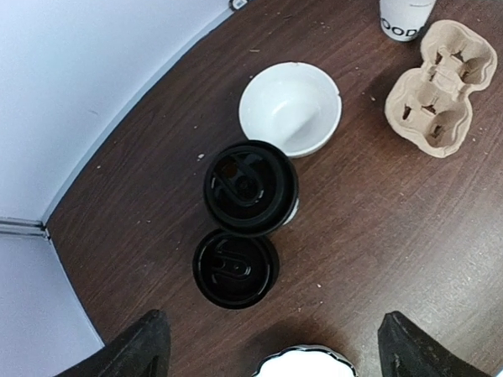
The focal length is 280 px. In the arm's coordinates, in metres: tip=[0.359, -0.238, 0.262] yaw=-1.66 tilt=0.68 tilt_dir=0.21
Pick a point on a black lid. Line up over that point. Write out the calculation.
Black lid: at (235, 268)
Where the gripper would land: (322, 271)
Gap right in the image ≈ -0.092 m
Gap up in the image ≈ 0.007 m
Image right, in the arm's axes = (cos(yaw), sin(yaw)) = (cos(-1.66), sin(-1.66)) = (-0.089, -0.996)
Image up, in the arm's axes = (-sin(yaw), cos(yaw)) = (0.996, -0.089)
Move = gap right × image right + gap up × image up = -0.092 × (-0.089, -0.996) + 0.007 × (0.996, -0.089) = (0.015, 0.091) m
Target = tip + move = (0.359, -0.238) + (0.015, 0.091) = (0.374, -0.147) m
Distance to move = √(0.015² + 0.091²) = 0.092 m
Already lined up (within 0.02 m)? 0.092 ≥ 0.02, so no
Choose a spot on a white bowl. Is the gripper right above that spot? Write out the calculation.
White bowl: at (290, 110)
Where the gripper would land: (322, 271)
Gap right in the image ≈ -0.034 m
Gap up in the image ≈ 0.203 m
Image right, in the arm's axes = (cos(yaw), sin(yaw)) = (cos(-1.66), sin(-1.66)) = (-0.089, -0.996)
Image up, in the arm's axes = (-sin(yaw), cos(yaw)) = (0.996, -0.089)
Move = gap right × image right + gap up × image up = -0.034 × (-0.089, -0.996) + 0.203 × (0.996, -0.089) = (0.205, 0.016) m
Target = tip + move = (0.359, -0.238) + (0.205, 0.016) = (0.564, -0.222) m
Distance to move = √(0.205² + 0.016²) = 0.206 m
Lined up (within 0.02 m)? 0.206 ≥ 0.02, so no
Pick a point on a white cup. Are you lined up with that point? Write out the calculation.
White cup: at (407, 1)
Where the gripper would land: (322, 271)
Gap right in the image ≈ 0.128 m
Gap up in the image ≈ 0.306 m
Image right, in the arm's axes = (cos(yaw), sin(yaw)) = (cos(-1.66), sin(-1.66)) = (-0.089, -0.996)
Image up, in the arm's axes = (-sin(yaw), cos(yaw)) = (0.996, -0.089)
Move = gap right × image right + gap up × image up = 0.128 × (-0.089, -0.996) + 0.306 × (0.996, -0.089) = (0.293, -0.155) m
Target = tip + move = (0.359, -0.238) + (0.293, -0.155) = (0.652, -0.393) m
Distance to move = √(0.293² + (-0.155)²) = 0.331 m
Lined up (within 0.02 m)? 0.331 ≥ 0.02, so no
